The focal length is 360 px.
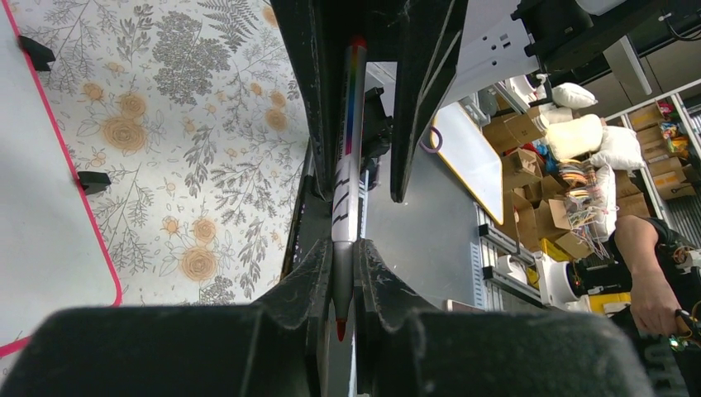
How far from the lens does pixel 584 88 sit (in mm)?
3626

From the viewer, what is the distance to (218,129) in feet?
1.611

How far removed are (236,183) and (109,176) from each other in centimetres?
14.6

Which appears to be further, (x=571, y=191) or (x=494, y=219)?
(x=571, y=191)

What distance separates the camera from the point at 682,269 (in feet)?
2.618

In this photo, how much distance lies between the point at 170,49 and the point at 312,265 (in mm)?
497

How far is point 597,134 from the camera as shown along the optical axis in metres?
3.205

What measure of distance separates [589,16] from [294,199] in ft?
1.388

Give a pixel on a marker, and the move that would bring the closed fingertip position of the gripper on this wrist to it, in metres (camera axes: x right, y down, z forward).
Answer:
(346, 166), offset (0.000, -0.033, -0.005)

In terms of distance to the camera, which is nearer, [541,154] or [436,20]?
[436,20]

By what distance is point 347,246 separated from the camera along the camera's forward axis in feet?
0.420

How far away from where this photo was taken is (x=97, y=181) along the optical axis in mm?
346

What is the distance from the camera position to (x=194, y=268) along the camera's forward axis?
1.348 feet

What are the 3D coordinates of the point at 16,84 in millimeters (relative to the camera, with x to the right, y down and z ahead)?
(-307, -107, 322)

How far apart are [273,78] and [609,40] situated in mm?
462

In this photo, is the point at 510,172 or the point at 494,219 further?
the point at 510,172

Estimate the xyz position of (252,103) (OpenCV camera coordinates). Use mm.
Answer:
(-153, -151, 545)

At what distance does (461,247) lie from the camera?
811 millimetres
